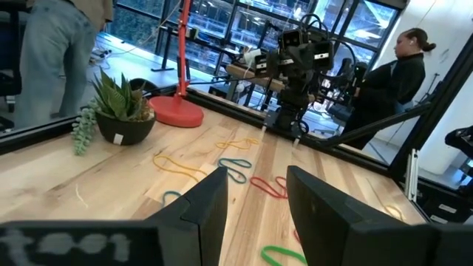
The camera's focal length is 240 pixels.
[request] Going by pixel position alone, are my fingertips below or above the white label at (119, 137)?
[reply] below
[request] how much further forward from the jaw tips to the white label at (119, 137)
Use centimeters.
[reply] 29.1 centimeters
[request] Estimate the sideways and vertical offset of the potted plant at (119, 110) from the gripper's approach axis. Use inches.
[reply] 8.0 inches left, 1.5 inches down
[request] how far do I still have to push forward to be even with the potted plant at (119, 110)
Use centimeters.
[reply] 28.0 centimeters
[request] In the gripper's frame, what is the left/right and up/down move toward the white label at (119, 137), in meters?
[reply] 0.217 meters left, 0.088 meters down
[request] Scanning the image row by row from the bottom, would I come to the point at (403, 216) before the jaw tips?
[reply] yes
